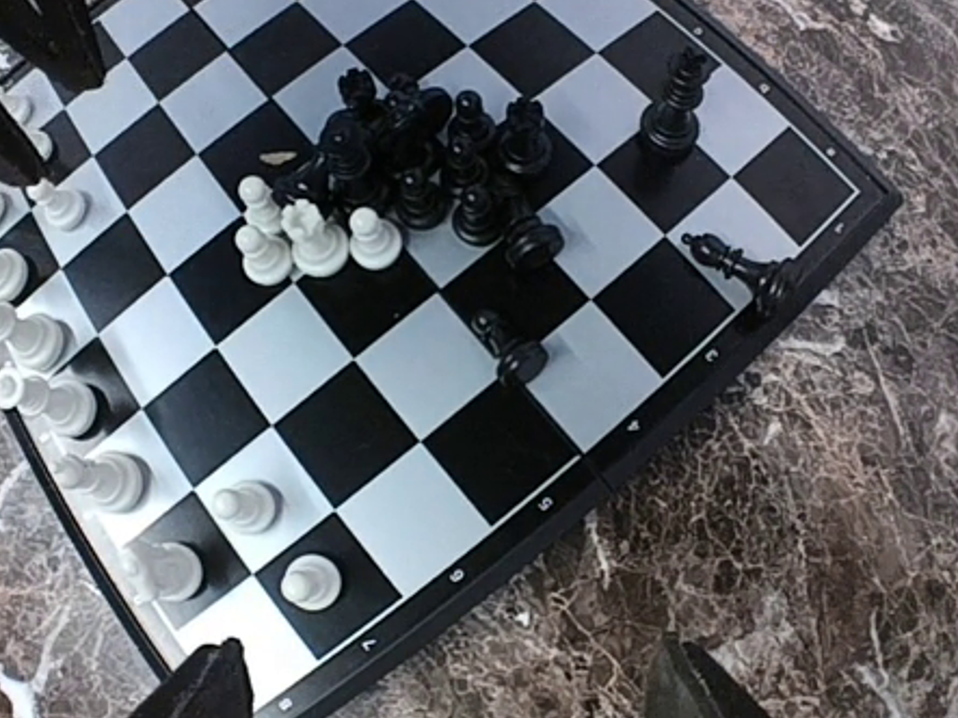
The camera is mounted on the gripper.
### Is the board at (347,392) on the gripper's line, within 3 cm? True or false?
false

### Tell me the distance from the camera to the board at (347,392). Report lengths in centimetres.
Its depth is about 21.6 cm.

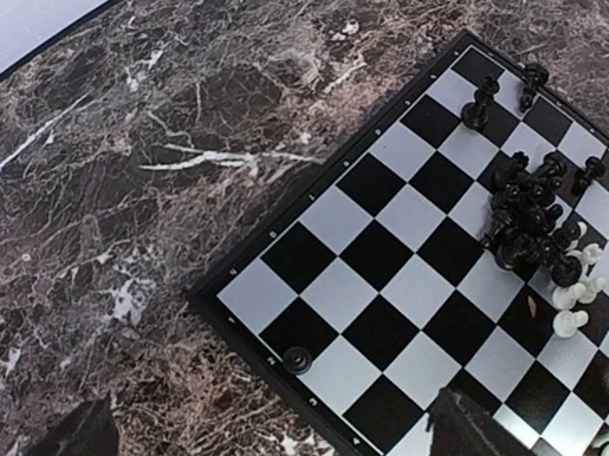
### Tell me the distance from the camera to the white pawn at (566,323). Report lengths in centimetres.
Its depth is about 22.8 cm.

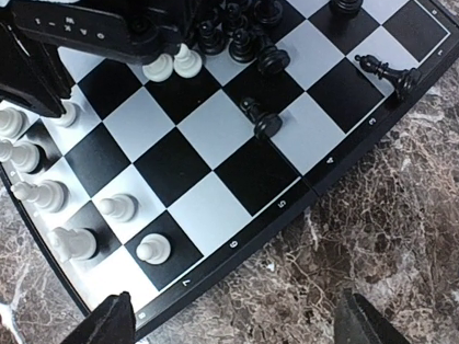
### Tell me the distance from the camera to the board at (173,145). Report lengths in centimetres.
Its depth is about 19.9 cm.

